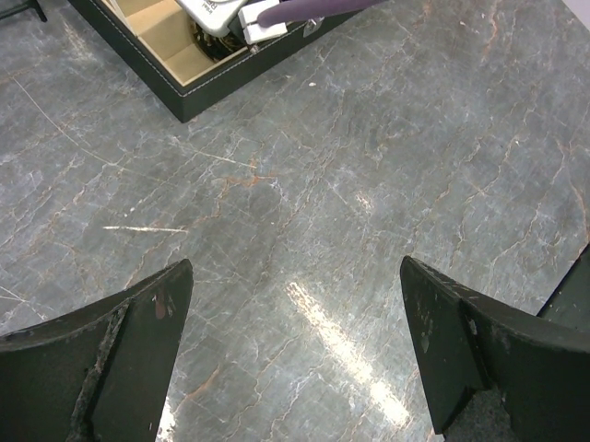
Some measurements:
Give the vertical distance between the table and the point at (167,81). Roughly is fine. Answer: 44 mm.
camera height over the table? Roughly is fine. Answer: 320 mm.
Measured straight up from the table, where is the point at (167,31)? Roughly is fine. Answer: 36 mm.
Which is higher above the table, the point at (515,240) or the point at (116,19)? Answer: The point at (116,19).
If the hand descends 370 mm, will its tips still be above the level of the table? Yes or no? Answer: No.
